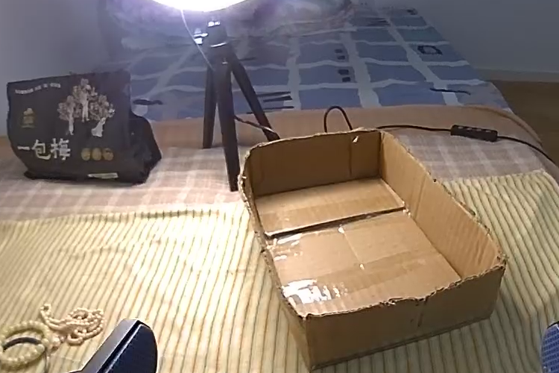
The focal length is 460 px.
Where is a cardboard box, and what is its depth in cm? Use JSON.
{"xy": [377, 260], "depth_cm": 42.7}
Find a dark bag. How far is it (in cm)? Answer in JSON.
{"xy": [70, 126], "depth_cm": 53.4}
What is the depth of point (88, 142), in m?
0.54
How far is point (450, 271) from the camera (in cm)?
40.6
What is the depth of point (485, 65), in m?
1.86
